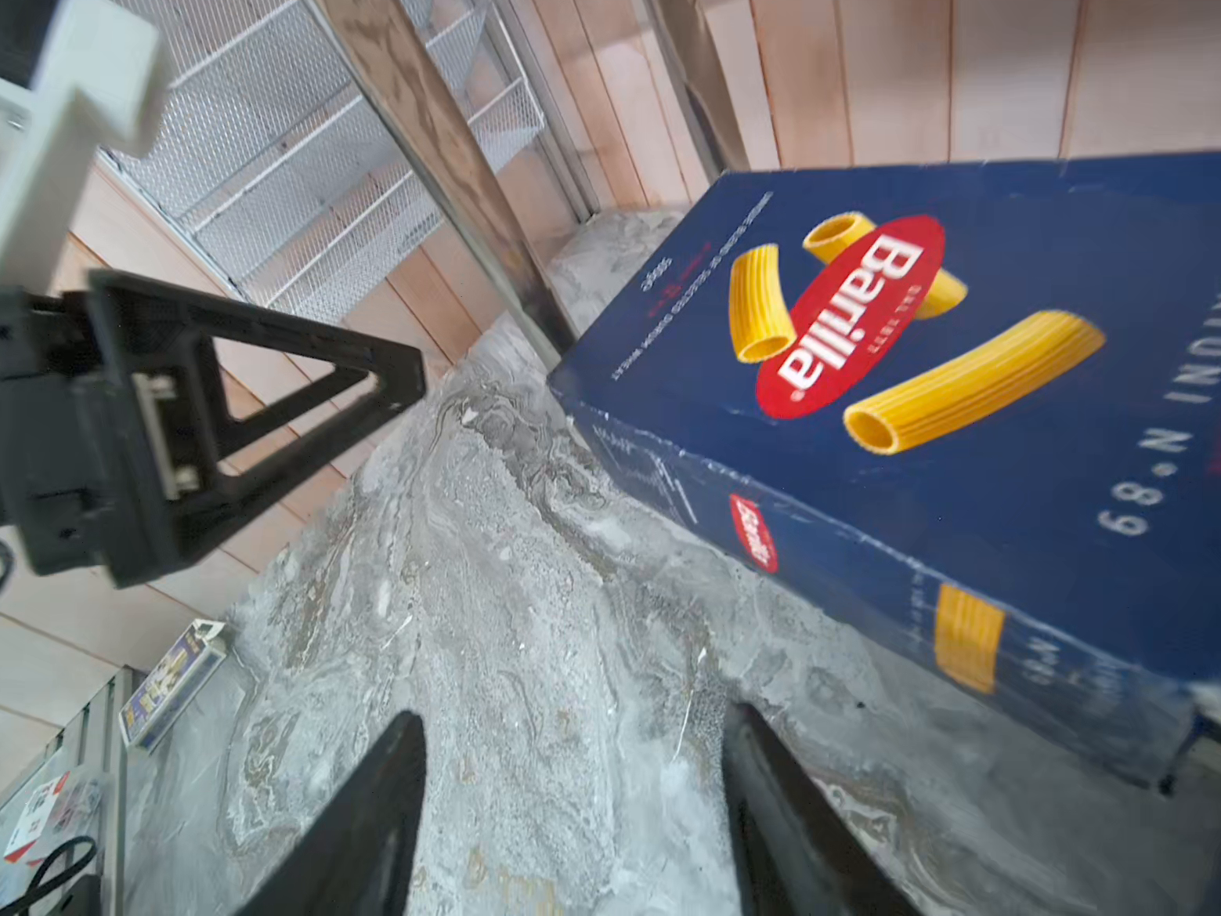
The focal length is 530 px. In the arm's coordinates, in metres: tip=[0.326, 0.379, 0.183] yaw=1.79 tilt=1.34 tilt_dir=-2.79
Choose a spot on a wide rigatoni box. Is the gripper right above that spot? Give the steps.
Wide rigatoni box: pixel (989, 381)
Spot straight below the gripper: (778, 901)
Offset right in the picture ≈ 0.108 m
Offset up in the picture ≈ 0.071 m
Picture right, in the arm's axes = (cos(yaw), sin(yaw)) = (cos(1.79), sin(1.79)) = (-0.217, 0.976)
Picture up, in the arm's axes = (-sin(yaw), cos(yaw)) = (-0.976, -0.217)
Move = offset right × picture right + offset up × picture up = 0.108 × (-0.217, 0.976) + 0.071 × (-0.976, -0.217) = (-0.093, 0.090) m
Goal = tip + move = (0.326, 0.379) + (-0.093, 0.090) = (0.233, 0.469) m
Length of the move = √((-0.093)² + 0.090²) = 0.129 m
Lined up (within 0.02 m)? 0.129 ≥ 0.02, so no
